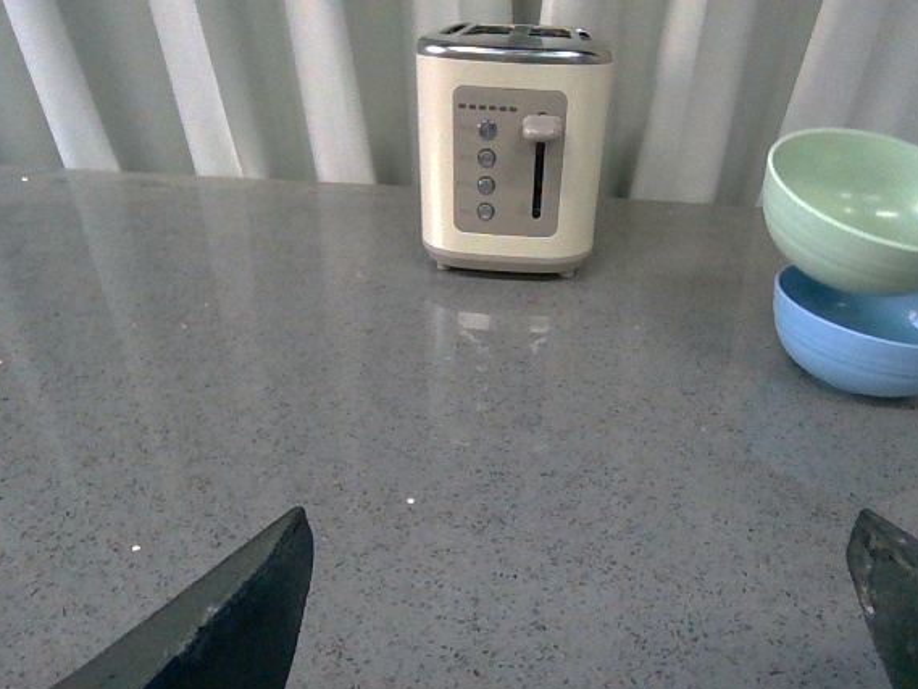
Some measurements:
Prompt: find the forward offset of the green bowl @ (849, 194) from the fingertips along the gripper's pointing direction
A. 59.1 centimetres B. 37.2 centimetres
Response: B.

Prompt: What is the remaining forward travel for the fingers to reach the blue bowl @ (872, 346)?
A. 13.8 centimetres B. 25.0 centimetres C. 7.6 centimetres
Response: B.

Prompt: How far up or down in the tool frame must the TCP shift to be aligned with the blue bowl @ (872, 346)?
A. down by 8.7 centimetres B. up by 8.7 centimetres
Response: A.

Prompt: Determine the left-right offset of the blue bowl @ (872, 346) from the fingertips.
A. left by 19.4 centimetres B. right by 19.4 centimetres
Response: B.

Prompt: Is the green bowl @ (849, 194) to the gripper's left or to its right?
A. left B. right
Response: B.

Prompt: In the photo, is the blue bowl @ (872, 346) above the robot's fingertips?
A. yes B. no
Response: A.

